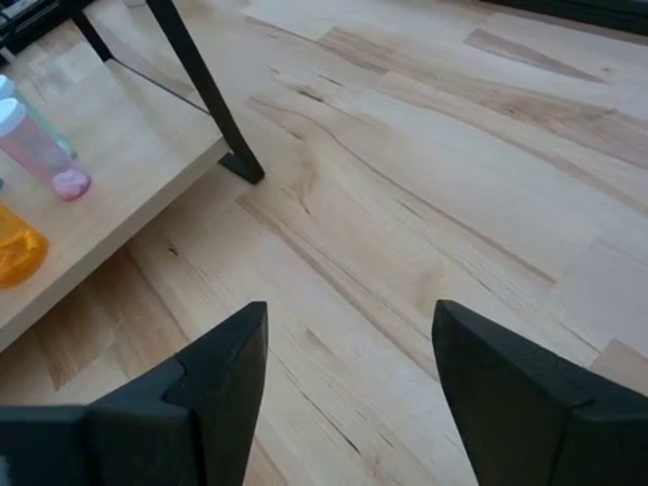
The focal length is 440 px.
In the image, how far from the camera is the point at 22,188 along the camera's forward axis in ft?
0.984

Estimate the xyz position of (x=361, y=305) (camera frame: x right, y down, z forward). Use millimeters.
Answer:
(19, 32, 225)

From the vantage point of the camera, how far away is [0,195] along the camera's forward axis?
30.3 centimetres

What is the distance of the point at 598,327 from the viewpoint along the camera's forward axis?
0.189 m

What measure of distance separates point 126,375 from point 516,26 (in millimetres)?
342

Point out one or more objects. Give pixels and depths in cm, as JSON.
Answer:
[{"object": "shelf", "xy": [115, 203], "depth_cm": 26.1}]

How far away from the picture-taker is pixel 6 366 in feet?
0.873

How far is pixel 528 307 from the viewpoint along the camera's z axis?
202 mm

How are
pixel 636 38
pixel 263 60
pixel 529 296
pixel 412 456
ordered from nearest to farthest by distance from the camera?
pixel 412 456 → pixel 529 296 → pixel 636 38 → pixel 263 60

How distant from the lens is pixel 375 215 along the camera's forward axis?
0.834 feet

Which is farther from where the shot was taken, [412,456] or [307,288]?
[307,288]

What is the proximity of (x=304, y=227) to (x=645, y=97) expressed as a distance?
0.204 metres

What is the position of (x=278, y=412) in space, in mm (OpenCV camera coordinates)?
(-21, 79, 204)

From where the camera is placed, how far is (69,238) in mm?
254

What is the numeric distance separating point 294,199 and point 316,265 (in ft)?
0.176

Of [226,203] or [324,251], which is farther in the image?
[226,203]

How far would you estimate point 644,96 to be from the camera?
9.84 inches

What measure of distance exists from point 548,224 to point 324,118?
166 mm
